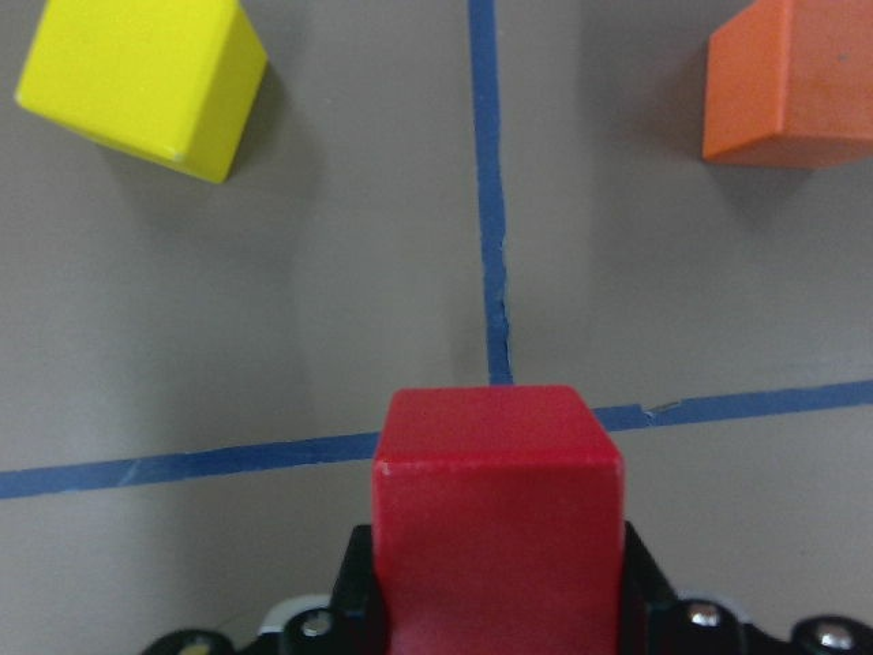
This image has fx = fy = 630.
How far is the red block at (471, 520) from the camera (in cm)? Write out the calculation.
Real span ≈ 5.0 cm
Opposite edges: (374, 520), (622, 520)
Span in the image = 622 − 374 = 248 px
Depth = focal length × real span / span in the image = 630 × 5.0 / 248 = 12.7 cm
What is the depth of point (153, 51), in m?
0.176
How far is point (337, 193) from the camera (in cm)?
23.1
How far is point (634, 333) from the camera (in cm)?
24.5
